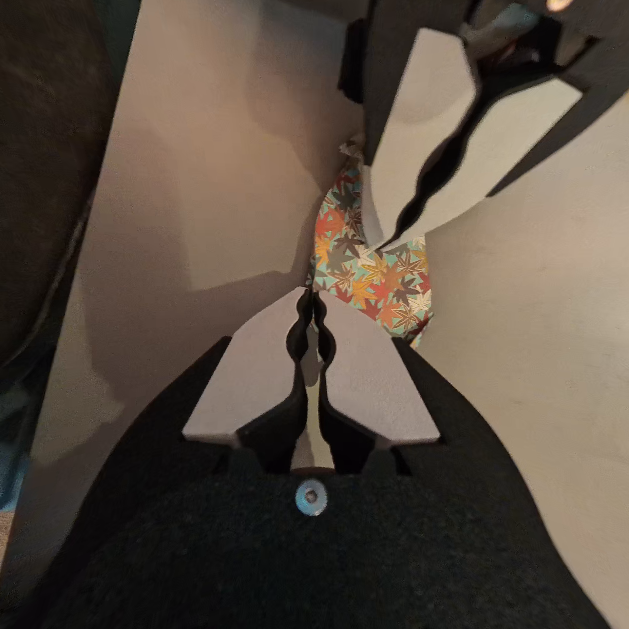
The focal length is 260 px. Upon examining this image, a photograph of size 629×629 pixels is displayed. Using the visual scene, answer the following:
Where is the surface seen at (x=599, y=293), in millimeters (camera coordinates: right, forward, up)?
(220, 204, 17)

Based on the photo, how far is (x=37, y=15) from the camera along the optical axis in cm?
12.8

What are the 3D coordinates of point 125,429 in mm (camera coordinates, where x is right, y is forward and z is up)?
(-100, 140, -61)

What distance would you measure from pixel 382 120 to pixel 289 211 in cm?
6.8

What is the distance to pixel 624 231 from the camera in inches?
8.07

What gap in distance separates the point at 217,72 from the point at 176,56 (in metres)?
0.020

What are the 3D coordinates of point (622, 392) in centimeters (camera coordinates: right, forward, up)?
(25.2, 21.6, -6.4)

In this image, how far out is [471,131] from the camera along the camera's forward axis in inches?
3.93

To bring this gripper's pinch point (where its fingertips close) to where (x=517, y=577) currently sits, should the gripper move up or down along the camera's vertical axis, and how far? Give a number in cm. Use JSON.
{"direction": "down", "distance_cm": 5.1}

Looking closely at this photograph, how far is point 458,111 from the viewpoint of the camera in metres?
0.094

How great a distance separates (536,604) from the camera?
0.038 m

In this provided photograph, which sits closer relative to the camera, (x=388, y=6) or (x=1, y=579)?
(x=388, y=6)

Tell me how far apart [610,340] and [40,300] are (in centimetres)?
41.0

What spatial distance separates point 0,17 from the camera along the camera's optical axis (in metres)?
0.117

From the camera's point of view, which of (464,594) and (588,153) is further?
(588,153)

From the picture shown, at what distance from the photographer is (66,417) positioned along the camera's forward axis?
134mm

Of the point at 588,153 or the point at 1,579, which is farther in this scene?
the point at 588,153

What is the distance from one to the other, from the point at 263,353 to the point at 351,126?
14.6 centimetres

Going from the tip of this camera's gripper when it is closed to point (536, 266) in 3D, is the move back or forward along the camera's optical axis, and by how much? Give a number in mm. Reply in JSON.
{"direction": "forward", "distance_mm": 47}

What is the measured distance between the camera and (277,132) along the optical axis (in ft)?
0.480

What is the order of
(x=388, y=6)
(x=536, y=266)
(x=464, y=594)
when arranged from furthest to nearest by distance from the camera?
(x=536, y=266) → (x=388, y=6) → (x=464, y=594)

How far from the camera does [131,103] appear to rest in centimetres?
13.1

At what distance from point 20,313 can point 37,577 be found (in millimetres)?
142

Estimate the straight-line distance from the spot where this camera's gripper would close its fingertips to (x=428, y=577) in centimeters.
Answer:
11.6

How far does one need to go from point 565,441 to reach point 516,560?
0.239 m

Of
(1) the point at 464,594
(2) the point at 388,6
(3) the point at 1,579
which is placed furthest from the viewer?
(3) the point at 1,579

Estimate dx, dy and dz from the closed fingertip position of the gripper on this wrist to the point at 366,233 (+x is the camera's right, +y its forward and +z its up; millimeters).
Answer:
(30, 6, 35)
